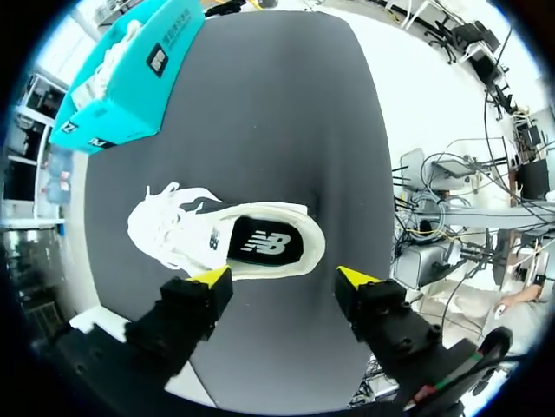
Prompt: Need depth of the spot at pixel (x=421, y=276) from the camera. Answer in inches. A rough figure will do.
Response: 28 inches.

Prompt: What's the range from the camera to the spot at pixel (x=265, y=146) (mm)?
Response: 266 millimetres.

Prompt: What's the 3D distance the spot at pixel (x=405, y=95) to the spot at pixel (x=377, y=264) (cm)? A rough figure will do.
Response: 152 centimetres.

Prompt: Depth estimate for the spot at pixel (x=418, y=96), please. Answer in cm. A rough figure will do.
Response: 106 centimetres.

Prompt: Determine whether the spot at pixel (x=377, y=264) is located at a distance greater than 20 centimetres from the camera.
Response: Yes.

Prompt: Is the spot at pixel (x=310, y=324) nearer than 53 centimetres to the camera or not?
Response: Yes.

